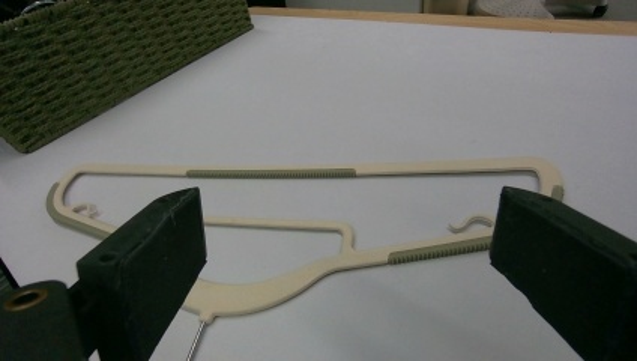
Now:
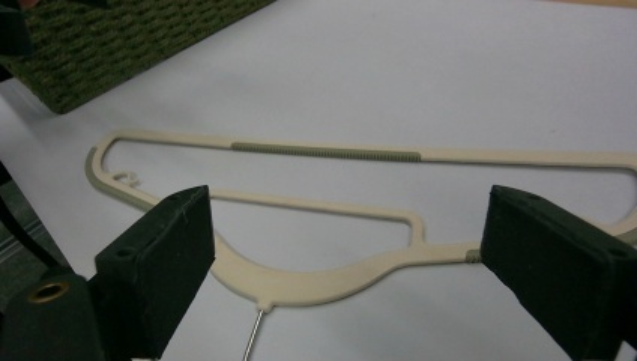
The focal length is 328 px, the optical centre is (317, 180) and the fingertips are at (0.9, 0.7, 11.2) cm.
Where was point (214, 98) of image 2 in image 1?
[173, 130]
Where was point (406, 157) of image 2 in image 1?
[342, 173]
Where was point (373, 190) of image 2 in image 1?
[311, 205]
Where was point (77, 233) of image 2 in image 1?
[36, 266]
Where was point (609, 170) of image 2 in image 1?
[516, 173]
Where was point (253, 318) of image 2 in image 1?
[196, 330]
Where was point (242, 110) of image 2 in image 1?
[199, 140]
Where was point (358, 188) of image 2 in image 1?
[298, 204]
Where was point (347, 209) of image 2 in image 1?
[287, 224]
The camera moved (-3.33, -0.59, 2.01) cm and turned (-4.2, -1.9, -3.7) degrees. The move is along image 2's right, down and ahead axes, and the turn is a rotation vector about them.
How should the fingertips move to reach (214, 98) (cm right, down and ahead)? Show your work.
Match in image 1: (173, 130)
Lens distortion: small
Without the rotation = (173, 130) rotated by (4.2, 1.9, 3.7) degrees = (188, 97)
Disparity in x = 188 - 214 = -26 px
Pixels from centre = 188 - 317 = -129 px
Depth = (focal length * move right - pixels from centre * move ahead) / disparity = (328 * (-3.33) - (-129) * 2.01) / (-26) = (-1092.24 - (-259.29)) / (-26) = -832.95 / (-26) = 32.0 cm
Right of the camera ≈ -10.2 cm
Down from the camera ≈ -8.0 cm
From the fingertips = (right, down, depth) - fingertips = (-10.2, -8.0, 32.0) - (0.9, 0.7, 11.2) = (-11.1, -8.7, 20.8) cm
Between the fingers? no
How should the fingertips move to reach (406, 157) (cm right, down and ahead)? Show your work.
Match in image 1: (342, 173)
Lens distortion: small
Without the rotation = (342, 173) rotated by (4.2, 1.9, 3.7) degrees = (354, 151)
Disparity in x = 354 - 406 = -52 px
Pixels from centre = 354 - 317 = 37 px
Depth = (focal length * move right - pixels from centre * move ahead) / disparity = (328 * (-3.33) - 37 * 2.01) / (-52) = (-1092.24 - 74.37) / (-52) = -1166.61 / (-52) = 22.4 cm
Right of the camera = (x - centre x) * depth / focal length = (406 - 317) * 22.4 / 328 = 6.1 cm
Down from the camera = (y - centre y) * depth / focal length = (157 - 180) * 22.4 / 328 = -1.6 cm
From the fingertips = (right, down, depth) - fingertips = (6.1, -1.6, 22.4) - (0.9, 0.7, 11.2) = (5.2, -2.3, 11.2) cm
Between the fingers? no
